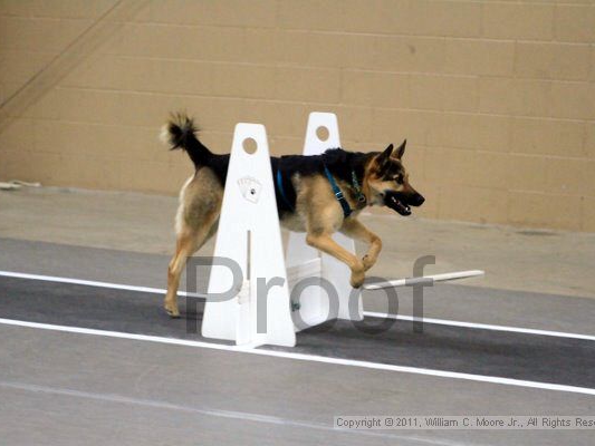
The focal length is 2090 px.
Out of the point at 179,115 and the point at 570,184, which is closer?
the point at 179,115

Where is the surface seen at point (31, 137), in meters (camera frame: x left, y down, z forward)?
(3.04, -0.98, 23.98)

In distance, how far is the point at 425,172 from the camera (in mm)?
21495

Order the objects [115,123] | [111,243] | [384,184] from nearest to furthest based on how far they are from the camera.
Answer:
[384,184] → [111,243] → [115,123]

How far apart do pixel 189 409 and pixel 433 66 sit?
37.4 ft

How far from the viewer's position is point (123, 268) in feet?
56.2

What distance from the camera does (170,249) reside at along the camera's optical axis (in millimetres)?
18864

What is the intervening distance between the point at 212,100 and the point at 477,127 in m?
3.19

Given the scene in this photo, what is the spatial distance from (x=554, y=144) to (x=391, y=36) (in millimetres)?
2074

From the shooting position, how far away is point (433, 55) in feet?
69.7

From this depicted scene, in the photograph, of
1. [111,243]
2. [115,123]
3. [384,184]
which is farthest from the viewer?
[115,123]

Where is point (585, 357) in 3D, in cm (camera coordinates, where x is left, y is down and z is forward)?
(-180, 84, 1304)

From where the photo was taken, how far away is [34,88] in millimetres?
23887

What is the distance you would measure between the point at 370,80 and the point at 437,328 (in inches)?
309

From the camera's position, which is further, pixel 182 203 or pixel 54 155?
pixel 54 155

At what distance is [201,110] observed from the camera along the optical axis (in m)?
22.8

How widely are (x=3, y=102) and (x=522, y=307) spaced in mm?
10022

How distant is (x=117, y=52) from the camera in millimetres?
23274

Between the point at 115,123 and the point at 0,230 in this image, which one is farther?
the point at 115,123

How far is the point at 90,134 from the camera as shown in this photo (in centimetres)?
2360

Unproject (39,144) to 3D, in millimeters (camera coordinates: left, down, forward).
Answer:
(2955, -902, 23981)

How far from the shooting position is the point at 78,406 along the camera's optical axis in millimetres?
10301

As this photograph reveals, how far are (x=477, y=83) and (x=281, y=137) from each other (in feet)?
7.81
